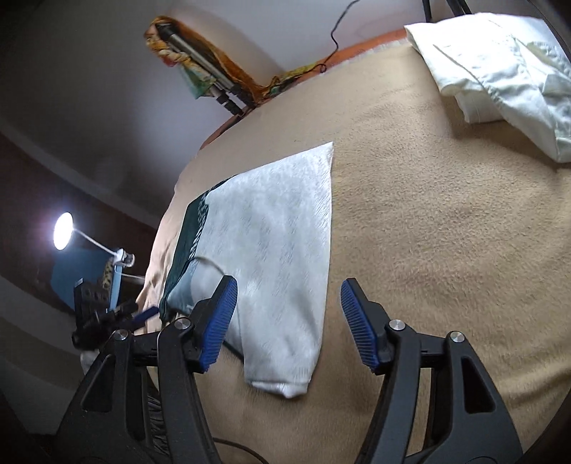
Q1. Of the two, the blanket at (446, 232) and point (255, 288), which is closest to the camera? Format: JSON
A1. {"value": "blanket at (446, 232)"}

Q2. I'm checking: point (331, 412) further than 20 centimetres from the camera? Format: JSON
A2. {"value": false}

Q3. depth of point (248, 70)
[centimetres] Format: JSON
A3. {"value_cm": 41.0}

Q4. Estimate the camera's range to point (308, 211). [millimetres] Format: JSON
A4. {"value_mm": 175}

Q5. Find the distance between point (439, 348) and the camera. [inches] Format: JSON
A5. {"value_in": 2.5}

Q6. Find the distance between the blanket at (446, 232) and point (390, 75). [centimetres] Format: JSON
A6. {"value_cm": 19.0}

